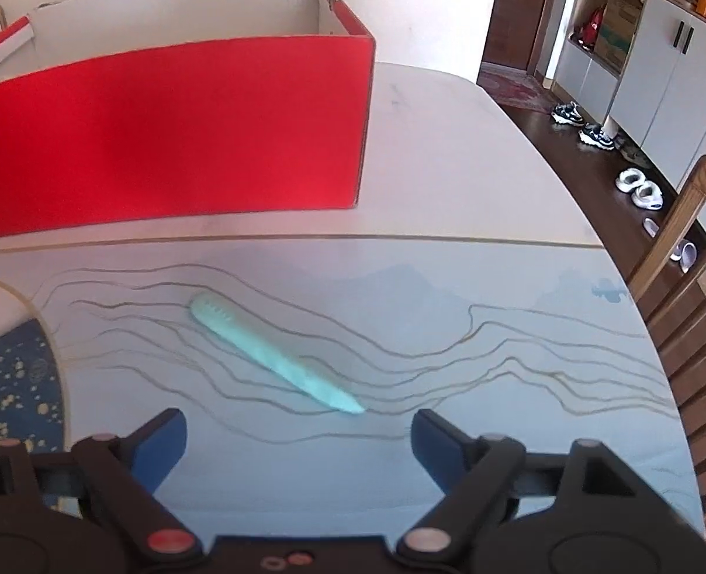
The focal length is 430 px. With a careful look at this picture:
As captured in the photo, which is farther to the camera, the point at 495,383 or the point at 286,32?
the point at 286,32

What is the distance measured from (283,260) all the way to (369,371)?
0.256ft

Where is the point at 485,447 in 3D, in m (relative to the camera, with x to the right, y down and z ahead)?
(0.031, 0.036, 0.091)

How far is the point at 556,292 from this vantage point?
0.24 meters

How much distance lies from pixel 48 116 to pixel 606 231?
74.03 inches

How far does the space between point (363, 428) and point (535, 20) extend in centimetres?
305.7

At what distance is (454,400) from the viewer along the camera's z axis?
7.42 inches

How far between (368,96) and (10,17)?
1213mm

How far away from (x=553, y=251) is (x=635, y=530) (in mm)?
237

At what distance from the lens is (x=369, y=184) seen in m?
0.28

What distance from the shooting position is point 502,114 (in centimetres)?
38.6

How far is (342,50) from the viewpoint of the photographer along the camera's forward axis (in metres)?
0.18

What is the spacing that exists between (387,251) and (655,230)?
6.336ft

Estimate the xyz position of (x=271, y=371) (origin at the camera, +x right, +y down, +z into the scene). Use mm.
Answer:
(-36, 37, 187)

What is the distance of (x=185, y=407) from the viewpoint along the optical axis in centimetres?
17.0

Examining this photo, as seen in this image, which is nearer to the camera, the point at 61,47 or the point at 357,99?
the point at 357,99

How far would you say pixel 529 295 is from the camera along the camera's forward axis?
236mm

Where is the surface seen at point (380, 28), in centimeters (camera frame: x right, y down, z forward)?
(8.7, -66.1, 97.7)

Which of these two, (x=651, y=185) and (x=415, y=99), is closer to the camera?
(x=415, y=99)

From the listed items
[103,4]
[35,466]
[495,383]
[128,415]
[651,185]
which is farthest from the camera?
[651,185]

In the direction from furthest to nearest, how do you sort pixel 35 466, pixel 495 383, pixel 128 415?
pixel 495 383
pixel 128 415
pixel 35 466

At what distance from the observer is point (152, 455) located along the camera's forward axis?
3.66 inches

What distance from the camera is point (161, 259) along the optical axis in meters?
0.22
